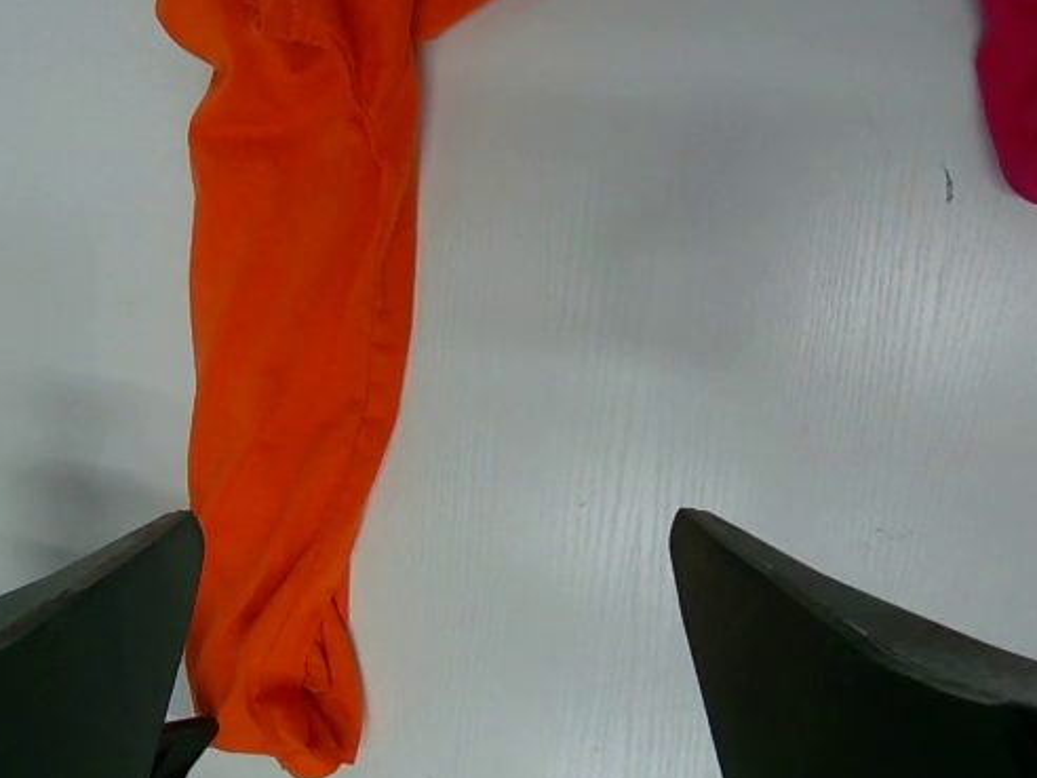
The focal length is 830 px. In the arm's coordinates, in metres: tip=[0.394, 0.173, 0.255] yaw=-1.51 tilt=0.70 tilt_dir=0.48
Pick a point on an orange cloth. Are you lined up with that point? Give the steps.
Orange cloth: pixel (304, 7)
Where the gripper would land if lowered straight down: (612, 341)
Offset right in the image ≈ -0.118 m
Offset up in the image ≈ 0.134 m
Image right, in the arm's axes = (cos(yaw), sin(yaw)) = (cos(-1.51), sin(-1.51)) = (0.061, -0.998)
Image up, in the arm's axes = (-sin(yaw), cos(yaw)) = (0.998, 0.061)
Move = offset right × image right + offset up × image up = -0.118 × (0.061, -0.998) + 0.134 × (0.998, 0.061) = (0.127, 0.126) m
Goal = tip + move = (0.394, 0.173) + (0.127, 0.126) = (0.521, 0.299) m
Length of the move = √(0.127² + 0.126²) = 0.179 m
Lined up (within 0.02 m)? 0.179 ≥ 0.02, so no
